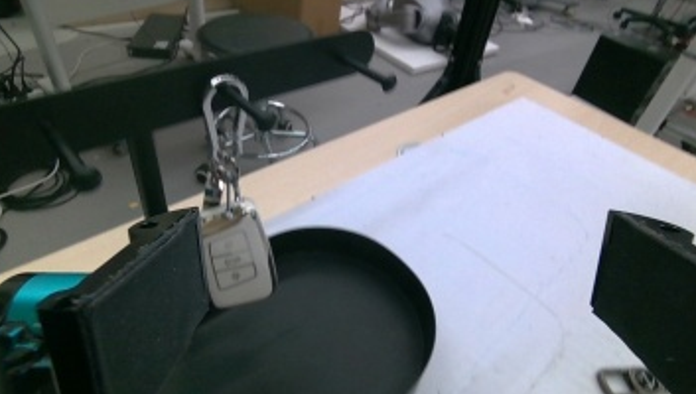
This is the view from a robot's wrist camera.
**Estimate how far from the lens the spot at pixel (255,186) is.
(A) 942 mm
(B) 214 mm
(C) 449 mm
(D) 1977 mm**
C

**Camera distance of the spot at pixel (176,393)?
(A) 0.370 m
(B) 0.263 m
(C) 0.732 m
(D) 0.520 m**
B

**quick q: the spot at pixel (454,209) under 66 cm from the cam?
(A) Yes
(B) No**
A

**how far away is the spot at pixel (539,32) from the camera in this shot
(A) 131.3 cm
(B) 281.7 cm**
B

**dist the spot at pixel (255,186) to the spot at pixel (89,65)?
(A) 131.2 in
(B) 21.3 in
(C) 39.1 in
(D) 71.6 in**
D

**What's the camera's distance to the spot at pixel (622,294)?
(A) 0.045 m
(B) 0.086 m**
B

